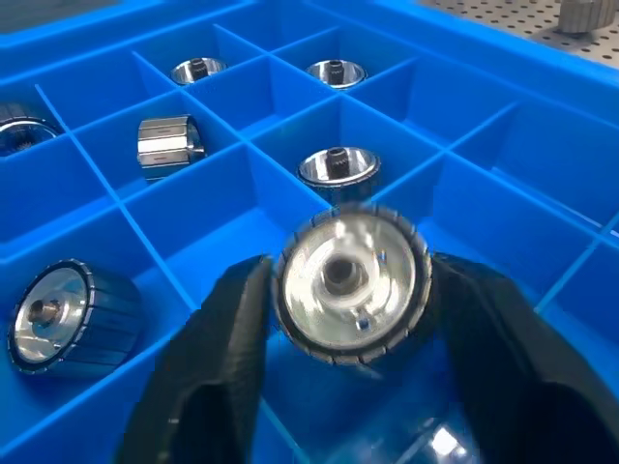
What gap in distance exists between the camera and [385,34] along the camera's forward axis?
0.639 feet

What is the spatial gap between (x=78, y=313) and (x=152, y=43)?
0.524 ft

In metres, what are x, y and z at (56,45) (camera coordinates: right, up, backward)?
(-0.124, 0.092, -0.183)

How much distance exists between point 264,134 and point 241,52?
8.6cm

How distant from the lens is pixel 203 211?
0.154 meters

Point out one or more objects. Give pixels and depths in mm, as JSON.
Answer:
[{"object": "ridged roller", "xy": [350, 282], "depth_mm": 92}]

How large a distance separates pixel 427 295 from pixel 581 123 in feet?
0.358

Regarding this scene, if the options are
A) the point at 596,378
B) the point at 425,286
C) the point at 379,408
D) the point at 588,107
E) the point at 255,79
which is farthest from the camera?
the point at 255,79

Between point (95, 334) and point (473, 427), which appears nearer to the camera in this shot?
point (473, 427)

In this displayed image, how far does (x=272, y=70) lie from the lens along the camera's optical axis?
0.654 feet

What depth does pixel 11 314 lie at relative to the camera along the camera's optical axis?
0.125 m

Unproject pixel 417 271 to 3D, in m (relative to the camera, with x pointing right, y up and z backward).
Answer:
(0.026, -0.009, -0.092)

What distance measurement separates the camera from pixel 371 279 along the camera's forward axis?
0.092 m

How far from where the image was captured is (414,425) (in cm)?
11.0

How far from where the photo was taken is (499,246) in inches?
5.53

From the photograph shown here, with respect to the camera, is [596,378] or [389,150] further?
[389,150]

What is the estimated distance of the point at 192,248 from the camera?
158mm

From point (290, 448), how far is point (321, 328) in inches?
1.07
